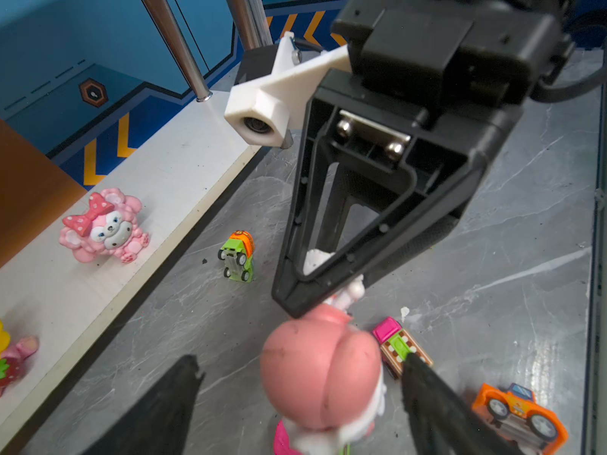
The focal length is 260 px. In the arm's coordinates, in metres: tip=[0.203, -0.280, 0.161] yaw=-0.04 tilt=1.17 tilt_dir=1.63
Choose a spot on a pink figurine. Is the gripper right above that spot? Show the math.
Pink figurine: at (323, 378)
Where the gripper would land: (296, 370)
Offset right in the image ≈ 0.011 m
Offset up in the image ≈ -0.006 m
Image right, in the arm's axes = (cos(yaw), sin(yaw)) = (cos(-0.04), sin(-0.04)) = (0.999, -0.040)
Image up, in the arm's axes = (-sin(yaw), cos(yaw)) = (0.040, 0.999)
Move = offset right · image right + offset up · image up = 0.011 · (0.999, -0.040) + (-0.006) · (0.040, 0.999) = (0.011, -0.006) m
New position = tip + move = (0.203, -0.280) + (0.011, -0.006) = (0.214, -0.286) m
Distance to move = √(0.011² + (-0.006)²) = 0.013 m
Lined up (within 0.02 m)? 0.013 < 0.02, so yes
